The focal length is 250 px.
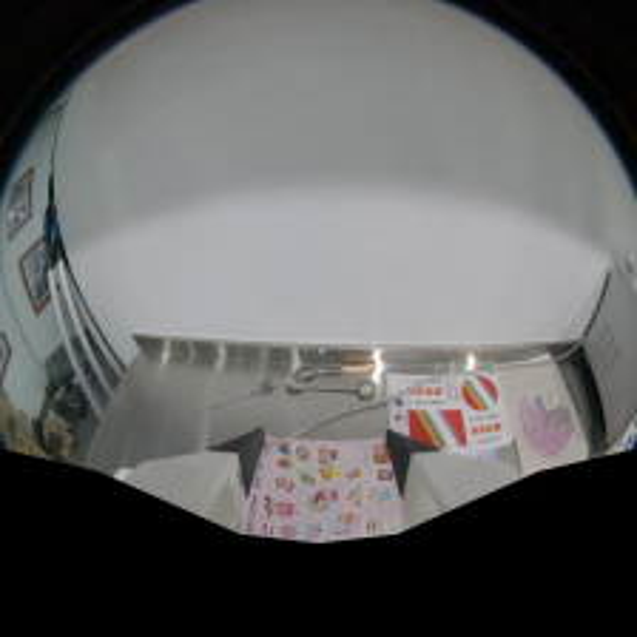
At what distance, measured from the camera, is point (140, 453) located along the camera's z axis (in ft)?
0.985

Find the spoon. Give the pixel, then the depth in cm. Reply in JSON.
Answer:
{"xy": [305, 373], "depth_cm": 43.1}

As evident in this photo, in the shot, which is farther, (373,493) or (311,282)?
(311,282)

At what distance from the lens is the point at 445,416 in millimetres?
341

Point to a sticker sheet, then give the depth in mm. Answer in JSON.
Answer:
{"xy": [325, 487], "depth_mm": 278}

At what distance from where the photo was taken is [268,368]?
0.453 meters

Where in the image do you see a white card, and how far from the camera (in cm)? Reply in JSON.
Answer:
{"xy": [450, 410], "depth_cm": 34.7}

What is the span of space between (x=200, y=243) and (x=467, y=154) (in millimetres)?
396

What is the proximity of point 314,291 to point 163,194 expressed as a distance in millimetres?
285

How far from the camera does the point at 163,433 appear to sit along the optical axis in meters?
0.339

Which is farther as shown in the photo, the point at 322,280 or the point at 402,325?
the point at 402,325

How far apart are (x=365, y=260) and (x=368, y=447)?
0.267 m

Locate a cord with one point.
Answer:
[336,416]

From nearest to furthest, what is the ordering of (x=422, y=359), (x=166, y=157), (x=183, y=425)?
(x=166, y=157) < (x=183, y=425) < (x=422, y=359)

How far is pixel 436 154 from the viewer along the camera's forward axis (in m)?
0.222

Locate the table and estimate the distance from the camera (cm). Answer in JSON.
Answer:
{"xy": [172, 405], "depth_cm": 38.8}

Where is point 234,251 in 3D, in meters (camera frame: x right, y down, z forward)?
(-0.124, -0.101, 0.343)

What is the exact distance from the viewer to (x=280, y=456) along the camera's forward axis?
318 mm

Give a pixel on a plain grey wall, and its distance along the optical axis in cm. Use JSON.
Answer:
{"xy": [328, 214], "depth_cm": 29.5}

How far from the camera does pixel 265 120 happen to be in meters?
0.217

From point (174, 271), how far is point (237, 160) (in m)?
0.224

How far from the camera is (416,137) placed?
0.697ft

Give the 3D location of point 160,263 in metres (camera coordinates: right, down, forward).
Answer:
(-0.279, -0.101, 0.367)
